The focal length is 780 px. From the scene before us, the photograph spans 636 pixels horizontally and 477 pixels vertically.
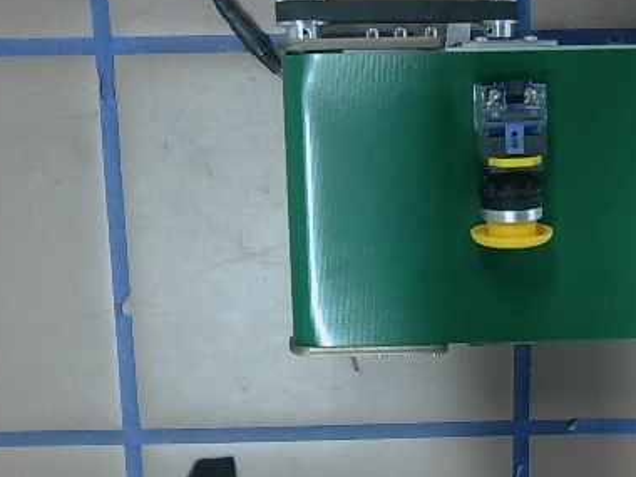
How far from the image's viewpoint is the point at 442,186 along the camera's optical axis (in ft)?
1.234

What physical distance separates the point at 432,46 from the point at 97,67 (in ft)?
0.659

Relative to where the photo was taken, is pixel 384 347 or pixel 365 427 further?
pixel 365 427

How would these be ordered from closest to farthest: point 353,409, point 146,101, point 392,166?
point 392,166 < point 146,101 < point 353,409

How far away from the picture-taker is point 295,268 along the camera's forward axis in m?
0.395

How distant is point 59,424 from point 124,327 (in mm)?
76

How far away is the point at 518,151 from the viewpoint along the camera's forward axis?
0.349 metres

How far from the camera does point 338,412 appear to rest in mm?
486

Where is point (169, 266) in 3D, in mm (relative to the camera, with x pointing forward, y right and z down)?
(475, -87, 16)

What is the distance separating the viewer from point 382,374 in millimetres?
478

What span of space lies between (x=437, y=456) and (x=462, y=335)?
0.423ft

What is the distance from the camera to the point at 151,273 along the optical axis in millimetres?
477

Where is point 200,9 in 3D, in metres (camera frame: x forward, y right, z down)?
(0.441, -0.066, -0.129)

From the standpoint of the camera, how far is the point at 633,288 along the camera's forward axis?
1.238 ft

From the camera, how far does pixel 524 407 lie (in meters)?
0.474

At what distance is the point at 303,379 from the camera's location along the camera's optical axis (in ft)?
1.585

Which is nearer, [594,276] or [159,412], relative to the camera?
[594,276]

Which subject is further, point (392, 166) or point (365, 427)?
point (365, 427)

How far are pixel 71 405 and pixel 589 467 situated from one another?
322mm

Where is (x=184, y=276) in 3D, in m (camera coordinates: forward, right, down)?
(0.476, -0.078, 0.022)

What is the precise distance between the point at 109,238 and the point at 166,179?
4.9cm

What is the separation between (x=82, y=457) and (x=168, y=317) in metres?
0.107

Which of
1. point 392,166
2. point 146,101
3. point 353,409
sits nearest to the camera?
point 392,166
